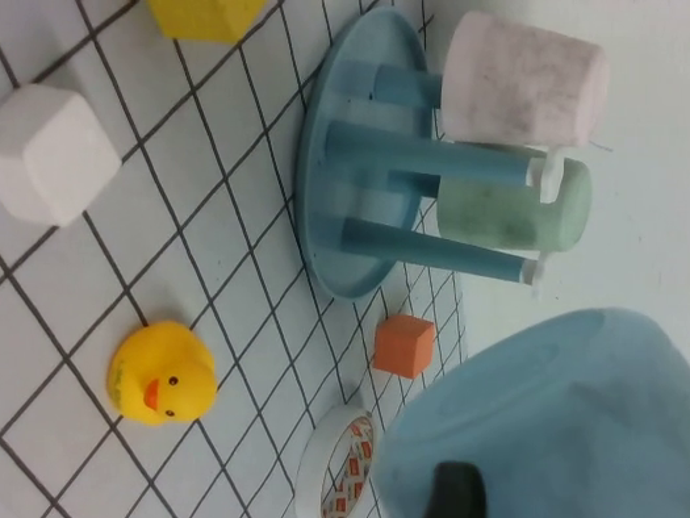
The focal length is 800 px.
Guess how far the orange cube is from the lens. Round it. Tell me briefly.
62 cm or so.
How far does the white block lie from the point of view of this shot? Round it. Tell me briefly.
I'd say 26 cm.
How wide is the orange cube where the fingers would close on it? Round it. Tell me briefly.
I'd estimate 5 cm.
